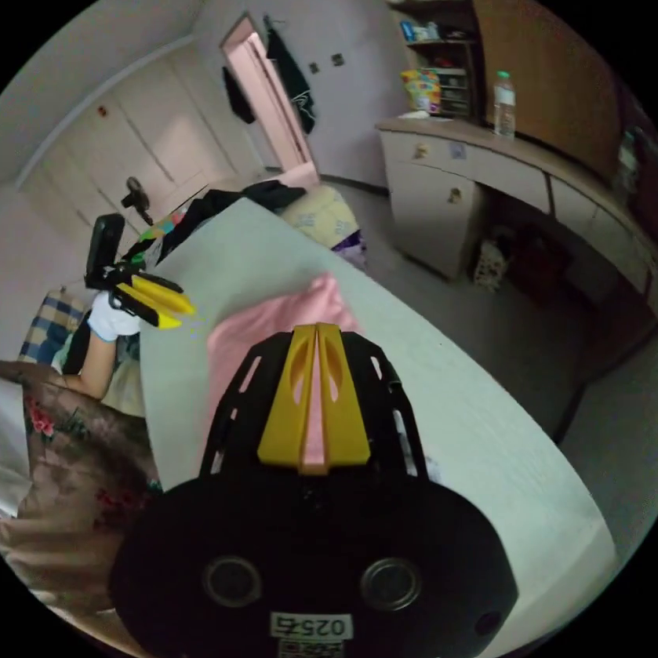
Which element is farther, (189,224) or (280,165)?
(280,165)

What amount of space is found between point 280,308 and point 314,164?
202.7 cm

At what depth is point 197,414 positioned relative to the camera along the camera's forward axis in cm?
24.6

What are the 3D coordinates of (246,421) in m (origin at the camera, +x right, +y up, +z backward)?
(-0.027, -0.031, -0.067)

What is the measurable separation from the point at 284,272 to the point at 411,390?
0.770ft

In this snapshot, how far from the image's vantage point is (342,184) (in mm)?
1680

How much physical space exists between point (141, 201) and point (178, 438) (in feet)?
7.348

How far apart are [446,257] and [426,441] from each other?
912mm

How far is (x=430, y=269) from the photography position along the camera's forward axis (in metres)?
1.054

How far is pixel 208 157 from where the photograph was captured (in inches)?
74.28

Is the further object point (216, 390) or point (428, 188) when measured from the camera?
point (428, 188)

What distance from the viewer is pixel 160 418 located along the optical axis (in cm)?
25.9

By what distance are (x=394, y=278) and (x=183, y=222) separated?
1022mm

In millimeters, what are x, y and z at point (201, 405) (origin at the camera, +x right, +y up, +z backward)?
(-166, -100, -250)

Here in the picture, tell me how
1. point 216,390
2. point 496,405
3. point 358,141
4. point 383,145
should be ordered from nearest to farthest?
point 496,405 → point 216,390 → point 383,145 → point 358,141

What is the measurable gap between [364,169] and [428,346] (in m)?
1.650

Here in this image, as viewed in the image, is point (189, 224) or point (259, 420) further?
point (189, 224)

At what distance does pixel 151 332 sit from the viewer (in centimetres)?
35.8

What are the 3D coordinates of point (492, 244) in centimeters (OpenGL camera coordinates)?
(74.2, 37.6, -80.0)

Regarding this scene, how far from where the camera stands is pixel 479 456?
0.151 m

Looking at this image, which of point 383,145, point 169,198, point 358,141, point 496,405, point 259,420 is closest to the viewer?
point 259,420

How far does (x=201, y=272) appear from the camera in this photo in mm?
393

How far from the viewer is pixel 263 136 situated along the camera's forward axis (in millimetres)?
1778
